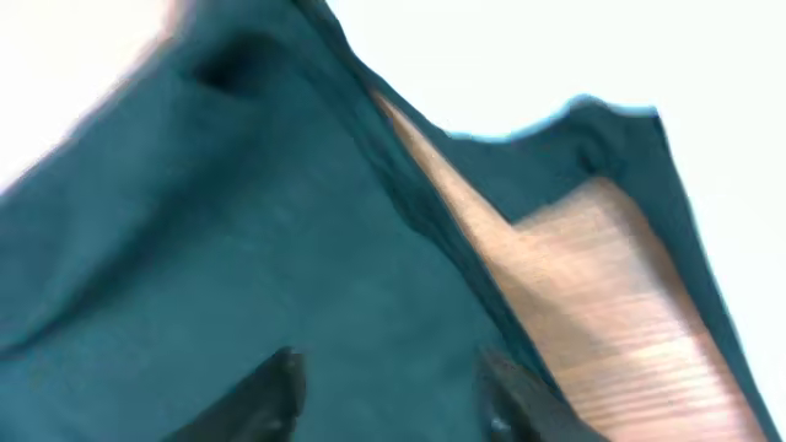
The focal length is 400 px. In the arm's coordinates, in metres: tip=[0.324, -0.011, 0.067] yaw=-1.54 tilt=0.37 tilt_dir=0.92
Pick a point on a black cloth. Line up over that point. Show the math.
Black cloth: pixel (221, 246)
Spot straight below the gripper: (442, 268)
Error right in the picture ~ -0.110 m
Error up in the picture ~ 0.000 m
Picture right, in the arm's axes = (cos(yaw), sin(yaw)) = (cos(-1.54), sin(-1.54)) = (0.031, -1.000)
Picture up, in the arm's axes = (-sin(yaw), cos(yaw)) = (1.000, 0.031)
Move = error right * picture right + error up * picture up = -0.110 * (0.031, -1.000) + 0.000 * (1.000, 0.031) = (-0.003, 0.110) m
New position = tip + move = (0.324, -0.011) + (-0.003, 0.110) = (0.321, 0.099) m
Length of the move = sqrt((-0.003)**2 + 0.110**2) = 0.110 m
Lined up already (within 0.02 m)? 0.110 >= 0.02, so no
